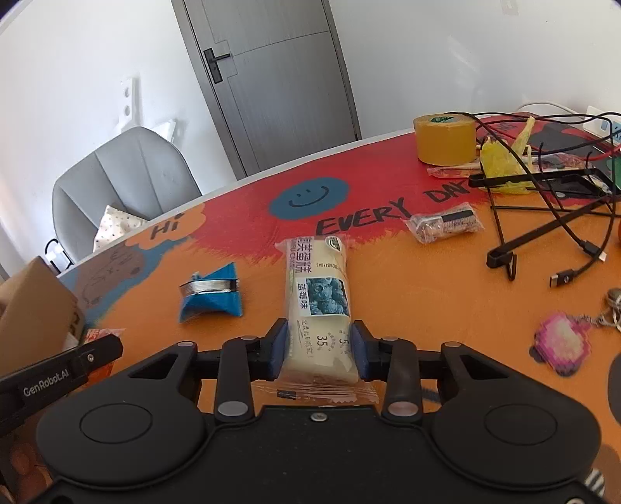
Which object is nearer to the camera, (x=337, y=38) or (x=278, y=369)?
(x=278, y=369)

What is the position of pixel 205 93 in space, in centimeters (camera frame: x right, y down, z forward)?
(-67.2, -96.7, 142.9)

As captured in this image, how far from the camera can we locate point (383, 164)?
35.2cm

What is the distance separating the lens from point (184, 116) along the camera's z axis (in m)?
1.472

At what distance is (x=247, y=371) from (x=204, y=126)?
1.821 m

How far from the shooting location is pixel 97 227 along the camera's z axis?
0.679 m

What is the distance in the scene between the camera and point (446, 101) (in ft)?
2.628

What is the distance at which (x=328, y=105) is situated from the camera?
167.1 cm

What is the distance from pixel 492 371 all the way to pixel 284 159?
6.206 feet

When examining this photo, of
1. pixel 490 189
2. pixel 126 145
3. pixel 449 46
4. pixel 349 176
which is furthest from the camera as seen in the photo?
pixel 126 145

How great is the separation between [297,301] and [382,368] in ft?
0.201

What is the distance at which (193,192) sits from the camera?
0.809 meters

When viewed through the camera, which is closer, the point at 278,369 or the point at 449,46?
the point at 278,369

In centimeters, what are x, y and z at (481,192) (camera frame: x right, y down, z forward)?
(16.6, -6.5, 26.0)

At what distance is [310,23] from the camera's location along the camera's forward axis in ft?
4.325

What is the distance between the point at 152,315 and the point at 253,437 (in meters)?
0.244

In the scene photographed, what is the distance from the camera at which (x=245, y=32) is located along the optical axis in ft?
4.170

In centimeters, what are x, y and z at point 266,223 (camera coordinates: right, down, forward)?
(-5.8, -3.5, 31.0)

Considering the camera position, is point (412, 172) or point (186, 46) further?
point (186, 46)

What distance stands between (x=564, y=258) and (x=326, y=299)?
0.637ft

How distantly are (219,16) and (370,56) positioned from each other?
0.914 metres

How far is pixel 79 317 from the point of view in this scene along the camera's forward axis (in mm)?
242

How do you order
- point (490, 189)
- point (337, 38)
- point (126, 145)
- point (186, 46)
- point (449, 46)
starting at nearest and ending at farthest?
point (490, 189) → point (449, 46) → point (126, 145) → point (186, 46) → point (337, 38)
